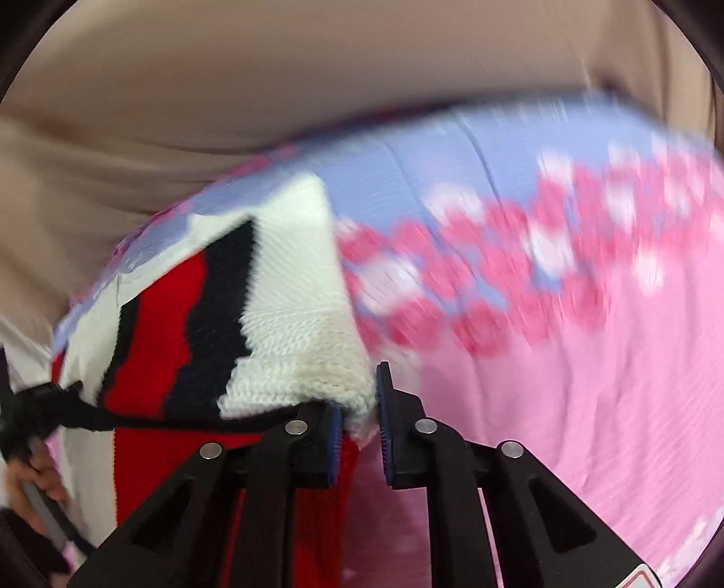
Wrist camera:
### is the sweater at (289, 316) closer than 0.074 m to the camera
no

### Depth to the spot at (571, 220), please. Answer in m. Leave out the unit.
0.142

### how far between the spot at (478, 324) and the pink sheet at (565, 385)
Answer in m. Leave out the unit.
0.056

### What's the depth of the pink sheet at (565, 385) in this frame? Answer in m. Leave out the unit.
0.104

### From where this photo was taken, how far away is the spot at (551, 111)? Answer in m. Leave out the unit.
0.194

